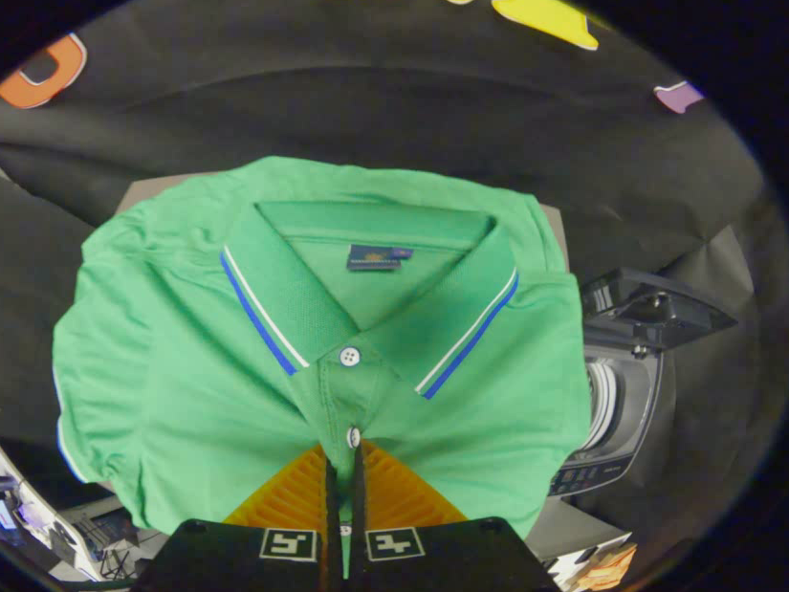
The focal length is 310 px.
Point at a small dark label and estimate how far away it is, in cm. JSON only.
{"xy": [379, 256], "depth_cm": 15.6}
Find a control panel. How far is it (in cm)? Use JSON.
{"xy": [584, 475], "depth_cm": 35.7}
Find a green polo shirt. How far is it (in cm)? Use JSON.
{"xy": [187, 378], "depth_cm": 15.1}
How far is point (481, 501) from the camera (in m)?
0.124
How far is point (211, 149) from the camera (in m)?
0.465
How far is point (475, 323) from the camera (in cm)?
14.7
